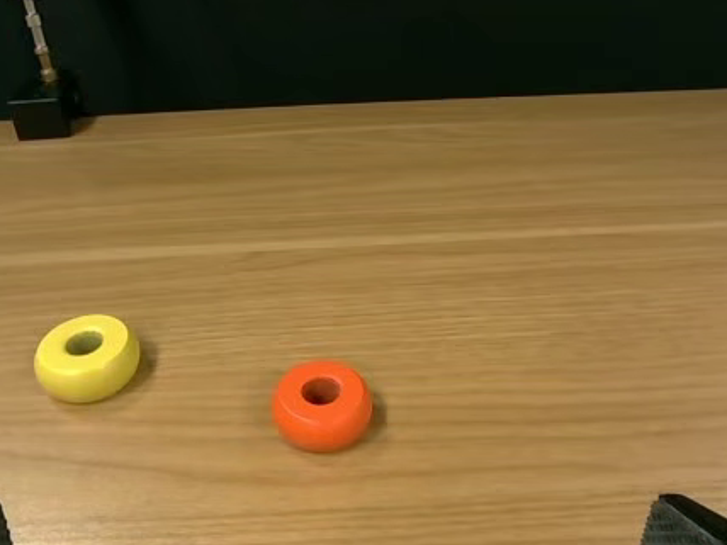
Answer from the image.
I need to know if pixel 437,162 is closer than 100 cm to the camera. Yes.
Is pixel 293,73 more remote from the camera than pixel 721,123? Yes.
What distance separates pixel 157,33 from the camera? Roughly 64.1 cm.
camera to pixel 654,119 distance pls Roughly 57.1 cm.
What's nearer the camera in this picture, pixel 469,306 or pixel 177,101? Pixel 469,306.
